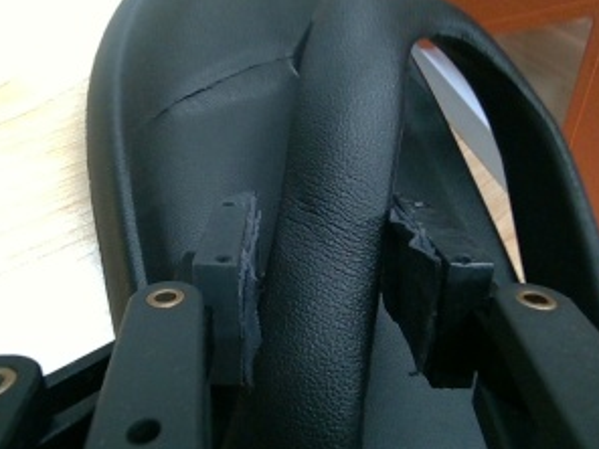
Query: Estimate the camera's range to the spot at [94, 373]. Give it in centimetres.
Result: I'd say 6.8 cm.
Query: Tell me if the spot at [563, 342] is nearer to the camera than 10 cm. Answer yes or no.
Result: Yes
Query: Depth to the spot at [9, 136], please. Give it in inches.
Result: Close to 5.0 in.
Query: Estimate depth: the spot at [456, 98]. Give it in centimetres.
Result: That's 17.4 cm.
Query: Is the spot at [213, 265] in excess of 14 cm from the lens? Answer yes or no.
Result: No
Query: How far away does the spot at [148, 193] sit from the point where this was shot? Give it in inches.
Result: The camera is 4.4 in from the spot at [148, 193].
